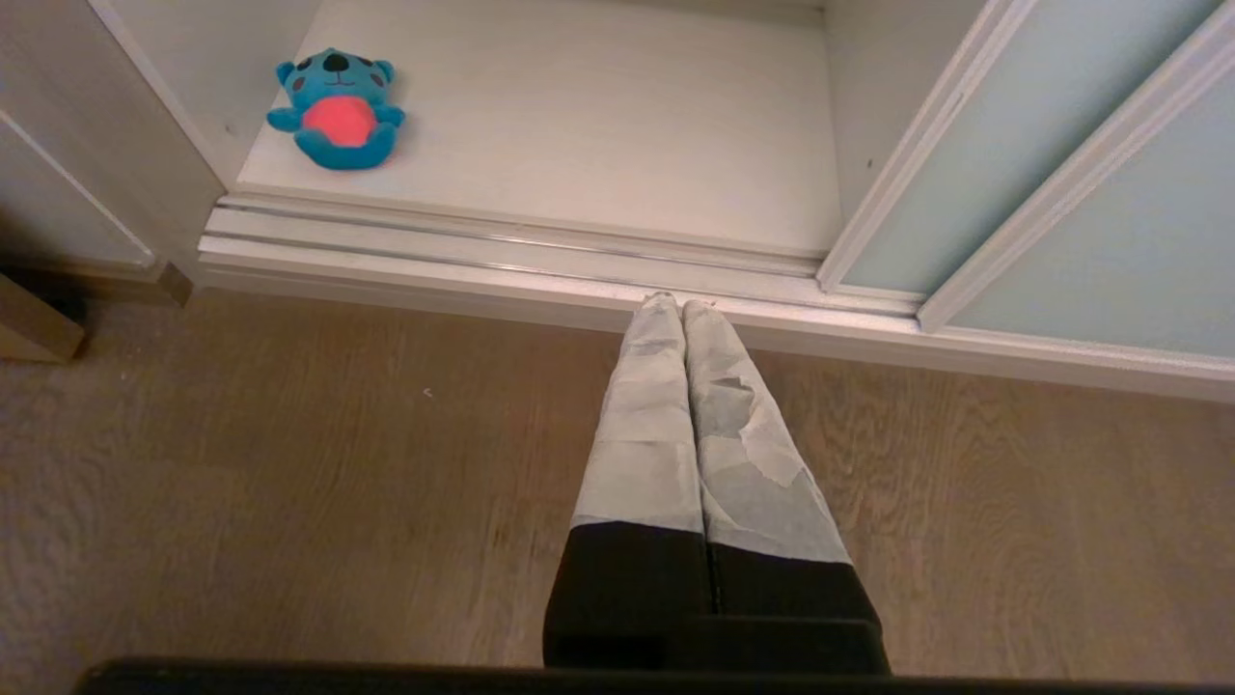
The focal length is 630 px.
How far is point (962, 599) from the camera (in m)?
0.668
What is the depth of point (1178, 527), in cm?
72.4
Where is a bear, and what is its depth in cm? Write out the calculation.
Pixel: (341, 117)
Opposite edges: (289, 97), (399, 125)
Apparent size = sqrt((399 - 289)**2 + (125 - 97)**2) = 114 px
Actual size ~ 12.5 cm
Distance from the camera = focal length * actual size / apparent size = 630 * 12.5 / 114 = 69.1 cm
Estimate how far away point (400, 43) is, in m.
0.847
